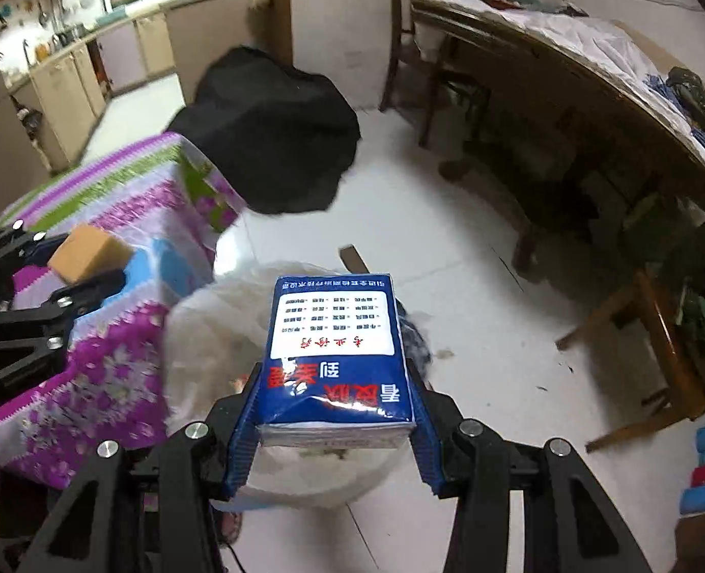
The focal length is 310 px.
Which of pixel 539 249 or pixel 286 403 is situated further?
pixel 539 249

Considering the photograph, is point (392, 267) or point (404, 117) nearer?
point (392, 267)

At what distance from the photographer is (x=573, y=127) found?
0.473 m

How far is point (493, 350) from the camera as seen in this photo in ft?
2.678

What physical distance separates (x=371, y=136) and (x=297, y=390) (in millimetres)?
1501

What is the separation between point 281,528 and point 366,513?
19.6cm

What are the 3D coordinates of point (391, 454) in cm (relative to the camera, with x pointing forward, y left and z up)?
(23.3, -3.4, -14.0)

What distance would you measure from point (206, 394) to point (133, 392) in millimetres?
80

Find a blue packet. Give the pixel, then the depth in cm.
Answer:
(332, 355), 9.7 cm

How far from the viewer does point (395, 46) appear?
1.233 meters

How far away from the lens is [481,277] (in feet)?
3.128

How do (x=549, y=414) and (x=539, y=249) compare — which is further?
(x=539, y=249)

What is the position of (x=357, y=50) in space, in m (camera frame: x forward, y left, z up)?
(1.237, -0.042, 1.189)

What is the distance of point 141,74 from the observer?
192.5cm

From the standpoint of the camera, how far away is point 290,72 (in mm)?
1155

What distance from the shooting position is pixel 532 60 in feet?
1.246

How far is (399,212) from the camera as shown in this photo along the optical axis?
109.0 centimetres

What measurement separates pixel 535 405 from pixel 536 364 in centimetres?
12.8

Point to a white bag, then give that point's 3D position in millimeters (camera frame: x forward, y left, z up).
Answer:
(210, 325), at (299, 148, -40)
